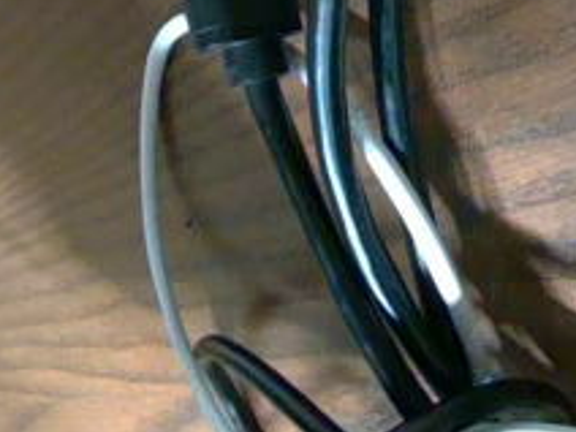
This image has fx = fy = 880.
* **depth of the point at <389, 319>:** 11.4 cm.
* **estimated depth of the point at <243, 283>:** 16.9 cm.
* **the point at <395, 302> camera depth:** 11.3 cm.
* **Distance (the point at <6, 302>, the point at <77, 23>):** 13.6 cm.
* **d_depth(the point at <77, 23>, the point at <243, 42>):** 5.6 cm.
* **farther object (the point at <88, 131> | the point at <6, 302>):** The point at <6, 302>.
